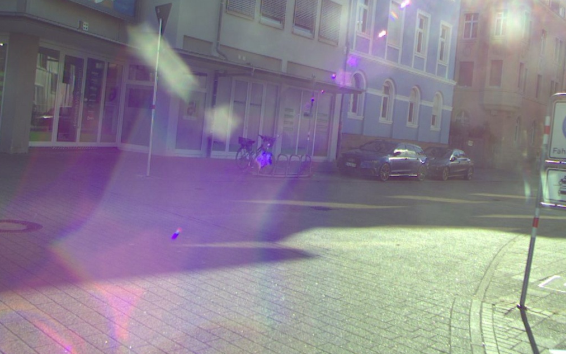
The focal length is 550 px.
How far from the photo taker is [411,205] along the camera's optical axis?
14.7m

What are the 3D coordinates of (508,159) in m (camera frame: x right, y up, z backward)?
(16.70, 1.30, -40.83)

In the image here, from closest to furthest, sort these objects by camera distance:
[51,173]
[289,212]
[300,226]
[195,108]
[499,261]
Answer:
[499,261]
[300,226]
[289,212]
[51,173]
[195,108]

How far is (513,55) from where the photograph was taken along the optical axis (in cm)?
3877

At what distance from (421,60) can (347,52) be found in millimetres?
7107

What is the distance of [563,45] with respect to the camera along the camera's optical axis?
48137mm

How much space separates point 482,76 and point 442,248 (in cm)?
3507

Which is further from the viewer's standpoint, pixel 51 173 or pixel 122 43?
pixel 122 43

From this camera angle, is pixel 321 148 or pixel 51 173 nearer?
pixel 51 173

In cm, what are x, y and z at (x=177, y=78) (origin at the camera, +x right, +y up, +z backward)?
(-341, 308, -1775)

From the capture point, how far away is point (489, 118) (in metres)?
40.3

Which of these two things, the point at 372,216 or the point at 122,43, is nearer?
the point at 372,216

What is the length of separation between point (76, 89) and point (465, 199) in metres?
13.6

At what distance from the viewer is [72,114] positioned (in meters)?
18.9

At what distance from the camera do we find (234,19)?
1935cm

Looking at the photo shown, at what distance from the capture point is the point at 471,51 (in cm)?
4112

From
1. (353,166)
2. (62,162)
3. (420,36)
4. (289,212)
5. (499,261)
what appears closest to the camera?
(499,261)

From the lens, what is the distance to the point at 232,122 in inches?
785

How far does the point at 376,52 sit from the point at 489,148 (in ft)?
58.7

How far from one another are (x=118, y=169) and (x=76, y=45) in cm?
419

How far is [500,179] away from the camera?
96.3 ft

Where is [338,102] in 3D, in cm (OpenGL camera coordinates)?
(246, 318, -2433)

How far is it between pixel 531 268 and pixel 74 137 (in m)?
15.6
